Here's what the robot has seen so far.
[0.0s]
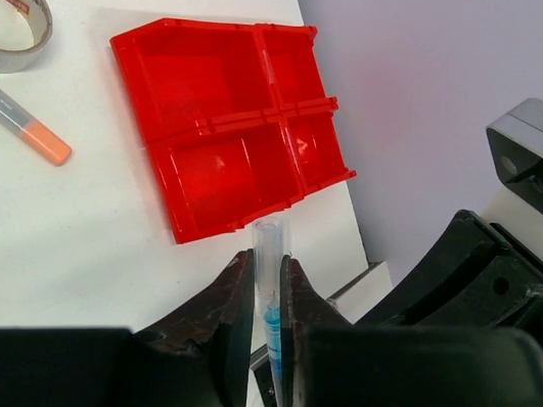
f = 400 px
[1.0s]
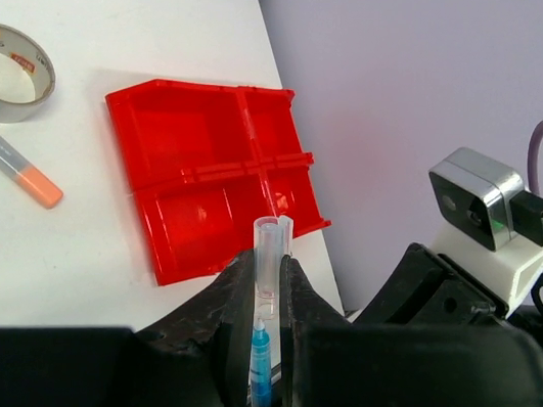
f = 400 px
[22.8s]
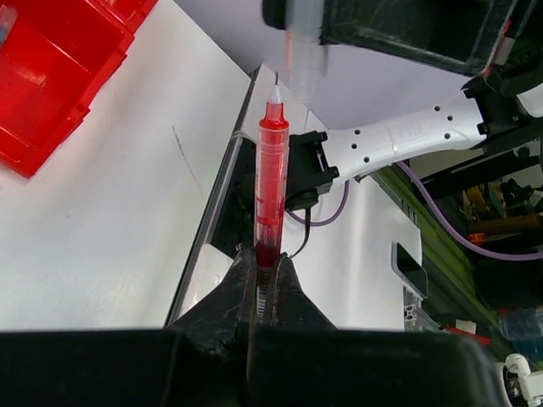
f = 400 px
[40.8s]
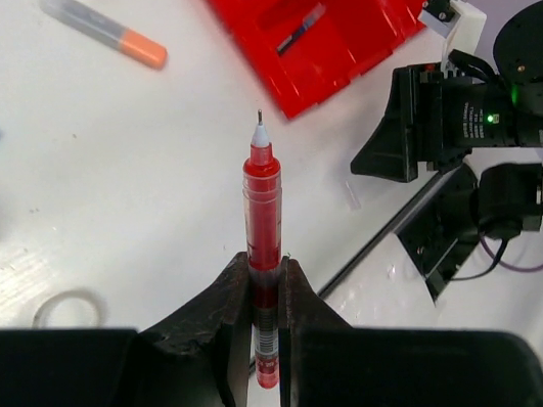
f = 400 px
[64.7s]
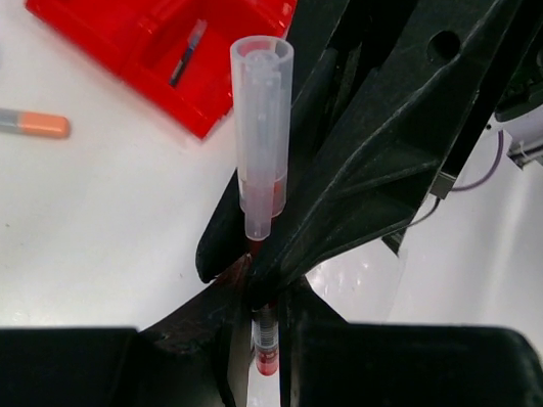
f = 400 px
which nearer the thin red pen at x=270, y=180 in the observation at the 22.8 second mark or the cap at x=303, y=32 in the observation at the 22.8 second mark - the cap
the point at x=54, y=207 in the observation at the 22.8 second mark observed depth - 388 mm
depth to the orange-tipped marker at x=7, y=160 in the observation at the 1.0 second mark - 406 mm
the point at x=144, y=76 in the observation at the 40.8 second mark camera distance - 420 mm
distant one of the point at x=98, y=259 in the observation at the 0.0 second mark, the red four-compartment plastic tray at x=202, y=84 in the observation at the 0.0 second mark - the red four-compartment plastic tray at x=202, y=84 in the observation at the 0.0 second mark
